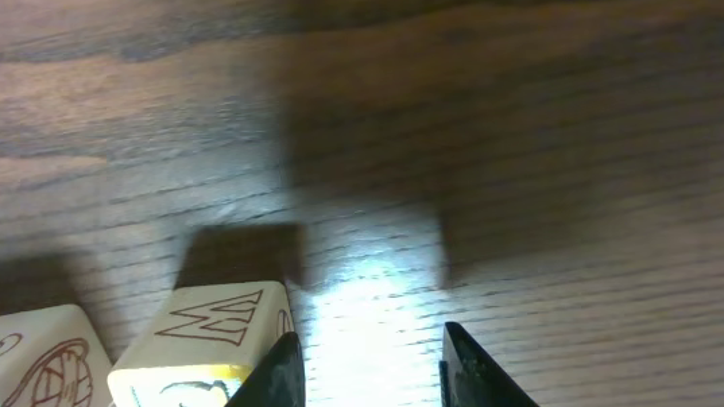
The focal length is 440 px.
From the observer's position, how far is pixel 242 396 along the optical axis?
0.220ft

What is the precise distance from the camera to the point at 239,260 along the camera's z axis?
10.8 centimetres

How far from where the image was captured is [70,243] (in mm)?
107

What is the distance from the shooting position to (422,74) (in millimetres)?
91

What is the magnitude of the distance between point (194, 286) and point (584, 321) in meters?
0.10

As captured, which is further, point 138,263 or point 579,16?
point 138,263

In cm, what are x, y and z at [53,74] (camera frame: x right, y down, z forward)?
(-6.7, -2.8, 9.3)

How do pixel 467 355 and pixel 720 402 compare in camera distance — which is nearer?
pixel 467 355

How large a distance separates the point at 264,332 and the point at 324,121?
47 millimetres

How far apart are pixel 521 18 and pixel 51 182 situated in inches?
4.35

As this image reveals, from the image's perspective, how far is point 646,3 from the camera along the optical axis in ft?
0.28

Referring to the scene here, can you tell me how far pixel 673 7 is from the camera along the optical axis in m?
0.09

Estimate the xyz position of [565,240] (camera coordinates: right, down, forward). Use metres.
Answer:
(0.048, 0.009, 0.103)

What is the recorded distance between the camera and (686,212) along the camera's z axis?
0.10 metres

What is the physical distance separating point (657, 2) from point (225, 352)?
109mm

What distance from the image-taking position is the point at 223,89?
94 mm

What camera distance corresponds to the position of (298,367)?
0.09 metres

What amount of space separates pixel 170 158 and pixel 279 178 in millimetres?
25

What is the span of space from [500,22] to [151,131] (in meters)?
0.08

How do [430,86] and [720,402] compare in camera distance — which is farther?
[720,402]

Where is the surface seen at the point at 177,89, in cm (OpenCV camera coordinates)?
(-4.0, -2.4, 9.4)
